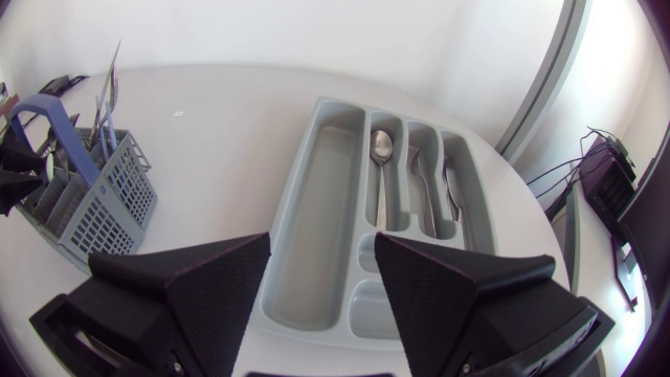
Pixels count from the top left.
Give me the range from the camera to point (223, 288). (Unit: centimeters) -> 6.1 cm
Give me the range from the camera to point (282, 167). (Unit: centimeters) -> 35.4 cm
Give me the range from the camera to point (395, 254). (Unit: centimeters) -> 9.0 cm
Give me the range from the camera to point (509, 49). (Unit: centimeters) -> 48.4 cm
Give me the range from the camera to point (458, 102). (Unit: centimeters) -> 65.3 cm
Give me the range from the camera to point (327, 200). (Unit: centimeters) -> 32.0 cm
